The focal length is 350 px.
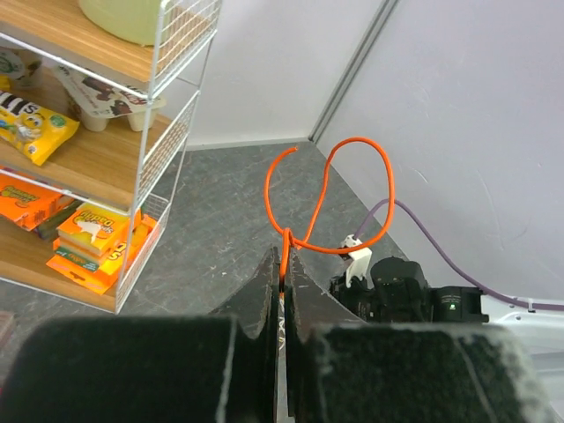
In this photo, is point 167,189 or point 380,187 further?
point 380,187

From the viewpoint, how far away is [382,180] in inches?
39.12

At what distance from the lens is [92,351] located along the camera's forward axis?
0.032 m

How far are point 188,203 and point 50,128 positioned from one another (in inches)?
15.03

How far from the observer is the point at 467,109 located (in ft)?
2.581

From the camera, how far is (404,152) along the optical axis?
0.928m

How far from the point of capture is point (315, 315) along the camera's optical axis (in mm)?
78

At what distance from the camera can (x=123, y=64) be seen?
0.283 meters

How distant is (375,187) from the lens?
1016mm

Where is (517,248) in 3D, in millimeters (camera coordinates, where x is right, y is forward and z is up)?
(508, 755, -79)

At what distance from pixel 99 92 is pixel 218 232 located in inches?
14.73

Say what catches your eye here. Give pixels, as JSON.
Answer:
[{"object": "purple arm cable", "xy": [448, 261]}, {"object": "orange cable", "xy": [330, 198]}, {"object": "rack", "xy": [168, 132]}]

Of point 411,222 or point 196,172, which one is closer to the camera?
point 196,172

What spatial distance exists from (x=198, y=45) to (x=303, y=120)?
2.371 ft

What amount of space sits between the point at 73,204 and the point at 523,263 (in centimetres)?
90.1

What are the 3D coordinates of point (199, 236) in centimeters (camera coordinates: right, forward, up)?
(-18.0, 70.9, -5.0)

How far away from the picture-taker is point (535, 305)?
45.2cm

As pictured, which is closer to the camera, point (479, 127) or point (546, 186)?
point (546, 186)
